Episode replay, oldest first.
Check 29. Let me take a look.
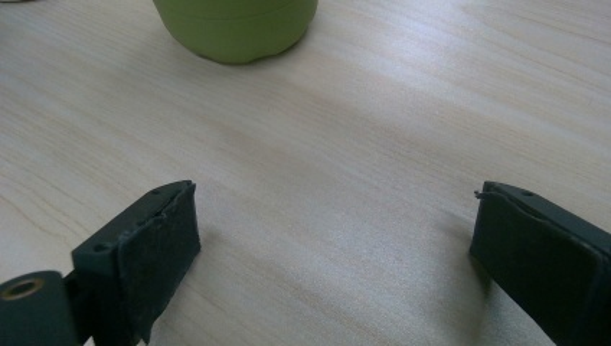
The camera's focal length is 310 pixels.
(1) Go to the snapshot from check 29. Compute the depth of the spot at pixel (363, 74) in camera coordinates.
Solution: 136 mm
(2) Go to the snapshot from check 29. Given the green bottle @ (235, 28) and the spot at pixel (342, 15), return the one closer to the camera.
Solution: the green bottle @ (235, 28)
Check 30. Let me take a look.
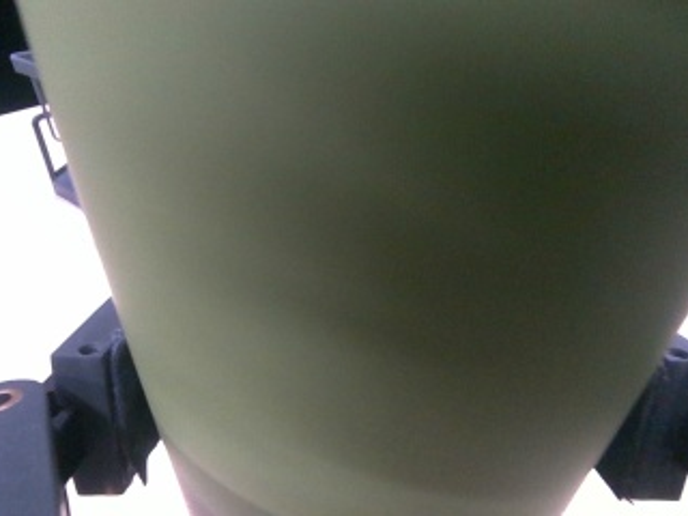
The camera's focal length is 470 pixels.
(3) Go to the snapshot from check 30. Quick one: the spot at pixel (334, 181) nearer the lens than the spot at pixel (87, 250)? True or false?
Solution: true
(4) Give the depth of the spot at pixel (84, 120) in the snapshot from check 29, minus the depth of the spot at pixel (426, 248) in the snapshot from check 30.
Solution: 85 mm
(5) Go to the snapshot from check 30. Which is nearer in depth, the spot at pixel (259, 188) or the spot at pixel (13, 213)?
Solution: the spot at pixel (259, 188)
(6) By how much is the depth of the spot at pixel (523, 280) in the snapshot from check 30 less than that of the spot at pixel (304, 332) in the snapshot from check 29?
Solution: 47 mm
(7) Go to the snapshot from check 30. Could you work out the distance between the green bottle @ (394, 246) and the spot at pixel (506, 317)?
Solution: 14 mm
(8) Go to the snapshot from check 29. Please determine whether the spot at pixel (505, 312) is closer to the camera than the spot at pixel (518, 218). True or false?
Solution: false
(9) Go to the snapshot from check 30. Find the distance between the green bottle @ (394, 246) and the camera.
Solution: 41 mm
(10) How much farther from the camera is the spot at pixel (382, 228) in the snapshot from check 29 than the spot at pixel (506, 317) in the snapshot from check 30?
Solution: 59 mm
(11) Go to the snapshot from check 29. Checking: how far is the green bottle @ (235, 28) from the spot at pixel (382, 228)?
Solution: 91 mm
